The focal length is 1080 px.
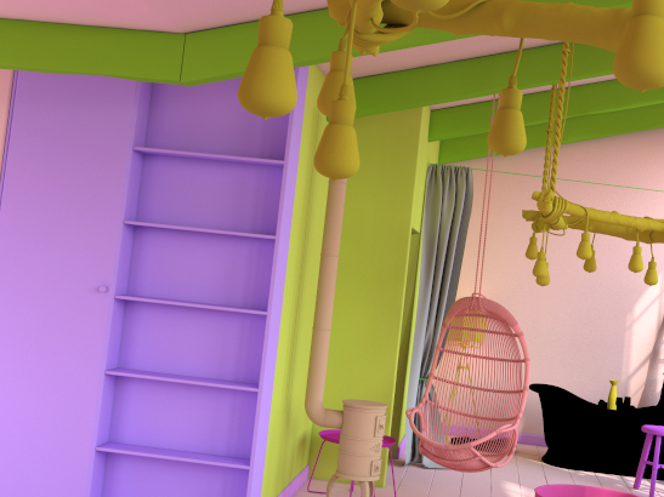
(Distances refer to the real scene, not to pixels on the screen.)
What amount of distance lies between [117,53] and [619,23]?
4023 millimetres

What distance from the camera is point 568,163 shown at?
11.8m

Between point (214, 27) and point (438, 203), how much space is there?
4.52 metres

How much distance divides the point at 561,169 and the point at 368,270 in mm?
3889

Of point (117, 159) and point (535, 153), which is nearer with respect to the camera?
point (117, 159)

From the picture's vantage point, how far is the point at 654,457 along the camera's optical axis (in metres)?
9.39

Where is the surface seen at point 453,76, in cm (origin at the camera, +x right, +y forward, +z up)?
(89, 778, 125)

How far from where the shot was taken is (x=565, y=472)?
10.3 metres

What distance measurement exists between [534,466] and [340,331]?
2876 mm

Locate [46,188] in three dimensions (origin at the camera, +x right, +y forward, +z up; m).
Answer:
(-1.80, 6.89, 0.38)

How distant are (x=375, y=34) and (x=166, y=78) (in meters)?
3.34

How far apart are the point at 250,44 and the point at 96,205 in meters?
1.62

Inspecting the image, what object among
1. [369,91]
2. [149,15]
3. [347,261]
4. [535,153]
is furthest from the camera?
[535,153]

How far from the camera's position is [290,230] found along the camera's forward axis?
7.00 m

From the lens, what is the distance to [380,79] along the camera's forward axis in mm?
7855

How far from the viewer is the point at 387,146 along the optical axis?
881 centimetres

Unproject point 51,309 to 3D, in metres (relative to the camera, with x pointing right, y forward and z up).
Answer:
(-1.75, 6.86, -0.38)

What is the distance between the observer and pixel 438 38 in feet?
19.1

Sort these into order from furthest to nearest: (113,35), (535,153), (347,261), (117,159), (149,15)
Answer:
(535,153) > (347,261) > (117,159) > (113,35) > (149,15)

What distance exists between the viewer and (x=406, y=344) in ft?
33.1

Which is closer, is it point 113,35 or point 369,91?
point 113,35

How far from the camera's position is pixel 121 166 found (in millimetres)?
6820

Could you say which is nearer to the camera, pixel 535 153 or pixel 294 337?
pixel 294 337
